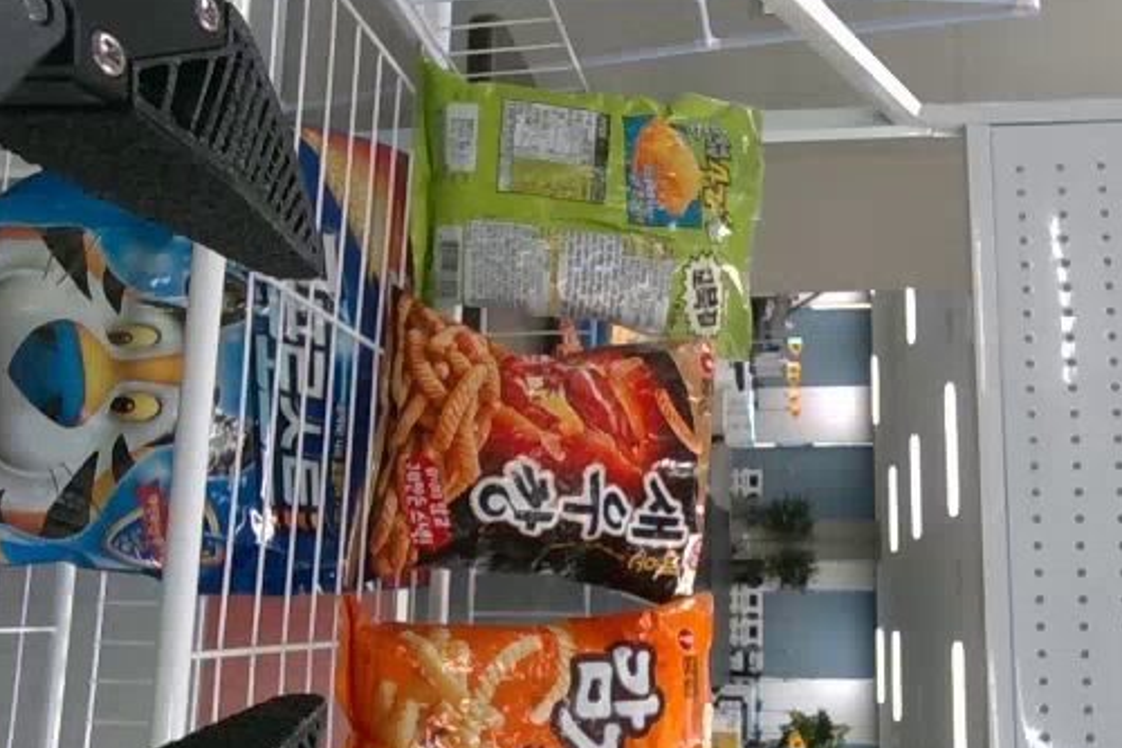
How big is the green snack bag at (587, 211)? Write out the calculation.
True size ≈ 21.2 cm
Edges: (415, 190), (752, 232)
Apparent size = √((752 - 415)² + (232 - 190)²) = 340 px
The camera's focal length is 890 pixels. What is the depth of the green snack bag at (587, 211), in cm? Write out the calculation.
Distance from the camera = focal length · true size / apparent size = 890 · 21.2 / 340 = 55.5 cm
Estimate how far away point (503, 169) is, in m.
0.521
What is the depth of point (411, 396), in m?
0.479
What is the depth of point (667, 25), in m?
1.722
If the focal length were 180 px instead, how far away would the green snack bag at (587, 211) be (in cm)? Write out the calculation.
Distance from the camera = focal length · true size / apparent size = 180 · 21.2 / 340 = 11.2 cm
